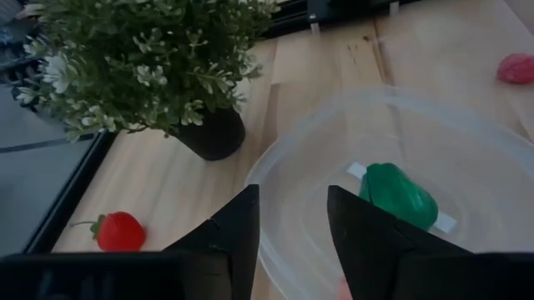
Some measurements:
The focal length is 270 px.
Query: To set a sponge in the same half of the image as the potted plant seen at (x=147, y=58), should the robot put it in the right or left half?
Result: left
Query: In photo terms, if a rope tied to the potted plant seen at (x=147, y=58) is pulled rightwards, does the potted plant seen at (x=147, y=58) move away from the centre or toward the centre?
Result: toward the centre
